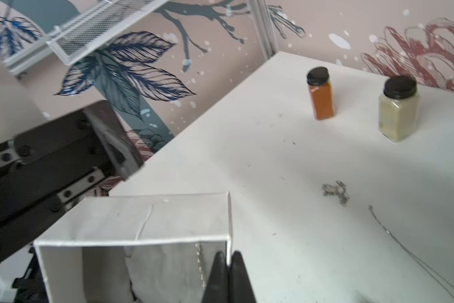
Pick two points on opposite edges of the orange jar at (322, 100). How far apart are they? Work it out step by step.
True size ≈ 10.8 cm
Edge pixels: (315, 68), (326, 118)
Size in pixels = √((326 - 315)² + (118 - 68)²) = 51 px
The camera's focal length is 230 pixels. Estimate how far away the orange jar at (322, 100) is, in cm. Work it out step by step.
Depth = focal length × true size / size in pixels = 230 × 10.8 / 51 = 48.7 cm
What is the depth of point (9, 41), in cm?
49.1
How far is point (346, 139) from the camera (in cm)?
45.6
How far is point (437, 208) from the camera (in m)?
0.32
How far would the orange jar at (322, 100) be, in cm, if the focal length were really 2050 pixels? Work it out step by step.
Depth = focal length × true size / size in pixels = 2050 × 10.8 / 51 = 434.1 cm
